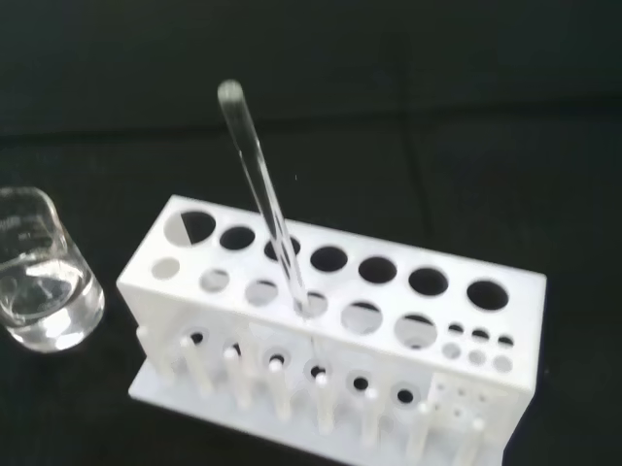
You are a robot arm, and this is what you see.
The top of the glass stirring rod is 24.8 cm above the table.
